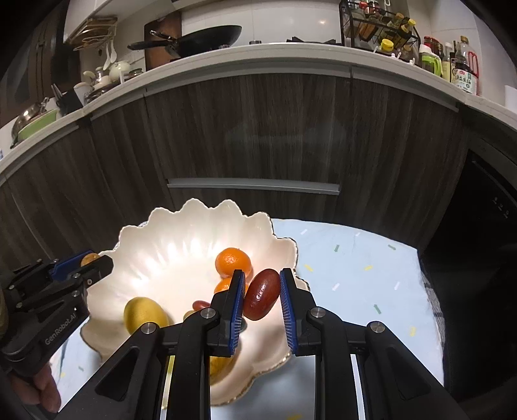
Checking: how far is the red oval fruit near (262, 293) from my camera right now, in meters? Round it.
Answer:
It's roughly 0.11 meters from the lens.
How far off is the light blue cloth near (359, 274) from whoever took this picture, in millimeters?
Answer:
The depth is 256 millimeters.
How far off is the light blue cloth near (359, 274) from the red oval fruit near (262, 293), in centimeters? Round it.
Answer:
Roughly 21 centimeters.
